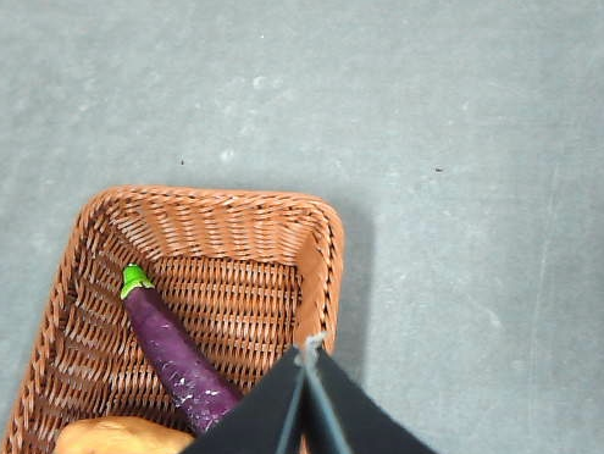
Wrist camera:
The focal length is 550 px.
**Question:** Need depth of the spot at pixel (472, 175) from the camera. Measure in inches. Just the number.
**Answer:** 18.1

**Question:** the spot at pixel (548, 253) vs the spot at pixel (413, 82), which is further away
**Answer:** spot at pixel (413, 82)

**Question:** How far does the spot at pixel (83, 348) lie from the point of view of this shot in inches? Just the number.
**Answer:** 14.8

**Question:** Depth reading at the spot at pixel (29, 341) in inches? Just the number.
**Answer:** 16.9

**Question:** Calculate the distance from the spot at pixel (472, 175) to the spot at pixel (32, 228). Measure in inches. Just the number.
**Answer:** 14.7

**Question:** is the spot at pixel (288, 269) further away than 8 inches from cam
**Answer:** yes

